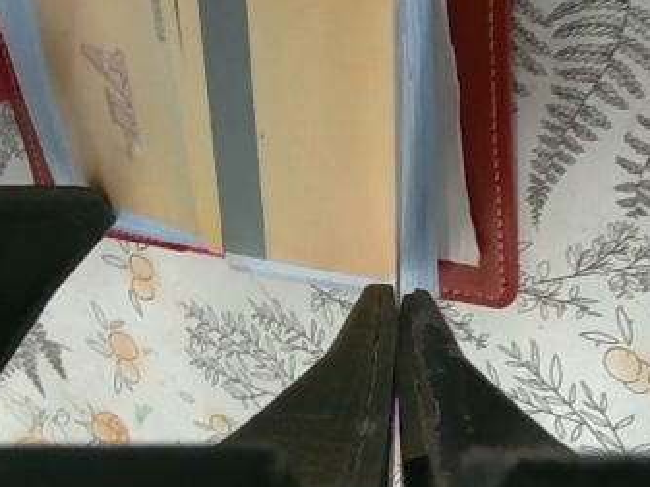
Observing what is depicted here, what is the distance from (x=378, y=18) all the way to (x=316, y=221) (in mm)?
55

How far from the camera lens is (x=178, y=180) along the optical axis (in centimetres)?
23.1

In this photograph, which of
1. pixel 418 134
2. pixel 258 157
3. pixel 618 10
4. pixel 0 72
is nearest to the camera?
pixel 618 10

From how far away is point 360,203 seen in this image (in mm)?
197

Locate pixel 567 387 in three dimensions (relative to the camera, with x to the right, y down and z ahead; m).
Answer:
(0.060, 0.036, 0.203)

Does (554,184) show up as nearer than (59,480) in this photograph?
No

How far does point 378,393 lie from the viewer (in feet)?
0.315

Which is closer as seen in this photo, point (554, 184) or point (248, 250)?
point (554, 184)

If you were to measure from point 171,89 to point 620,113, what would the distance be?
0.110 meters

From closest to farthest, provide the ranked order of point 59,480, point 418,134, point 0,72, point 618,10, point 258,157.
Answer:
point 59,480
point 618,10
point 418,134
point 258,157
point 0,72

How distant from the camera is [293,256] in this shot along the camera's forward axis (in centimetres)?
21.7

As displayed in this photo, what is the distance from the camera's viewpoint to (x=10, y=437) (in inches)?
14.16

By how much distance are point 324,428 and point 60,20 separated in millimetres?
176

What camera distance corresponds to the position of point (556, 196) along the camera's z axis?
0.183m

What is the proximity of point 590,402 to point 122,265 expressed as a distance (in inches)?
5.97

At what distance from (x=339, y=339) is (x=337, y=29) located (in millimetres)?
85

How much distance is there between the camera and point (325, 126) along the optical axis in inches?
7.57

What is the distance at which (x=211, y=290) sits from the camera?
25.7 cm

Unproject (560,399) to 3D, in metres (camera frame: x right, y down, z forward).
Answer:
(0.059, 0.039, 0.206)

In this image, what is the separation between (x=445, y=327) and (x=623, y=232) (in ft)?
0.247

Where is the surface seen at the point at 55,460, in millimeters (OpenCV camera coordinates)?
(-11, 9, 35)

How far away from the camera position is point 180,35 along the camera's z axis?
202 millimetres

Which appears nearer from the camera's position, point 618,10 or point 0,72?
point 618,10
